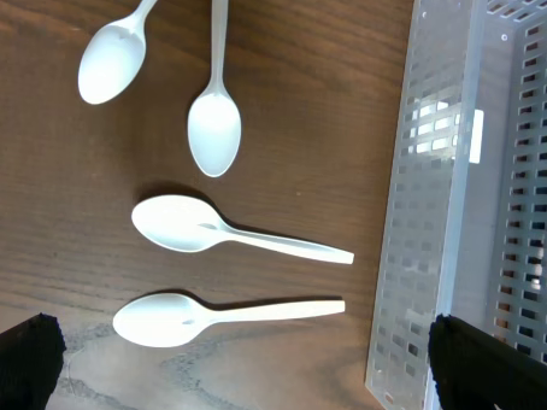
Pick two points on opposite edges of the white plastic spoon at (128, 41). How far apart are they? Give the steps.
Actual size ~ 3.2 cm
Opposite edges: (101, 28), (144, 49)
Size in pixels = sqrt((144 - 101)**2 + (49 - 28)**2) = 48 px
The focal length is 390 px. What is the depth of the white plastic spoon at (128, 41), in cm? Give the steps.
Distance = focal length * actual size / size in pixels = 390 * 3.2 / 48 = 26.0 cm
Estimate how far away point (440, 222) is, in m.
0.236
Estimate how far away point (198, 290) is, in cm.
27.9
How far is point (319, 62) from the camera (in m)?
0.299
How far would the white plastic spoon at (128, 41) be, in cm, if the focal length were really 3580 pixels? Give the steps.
Distance = focal length * actual size / size in pixels = 3580 * 3.2 / 48 = 238.7 cm
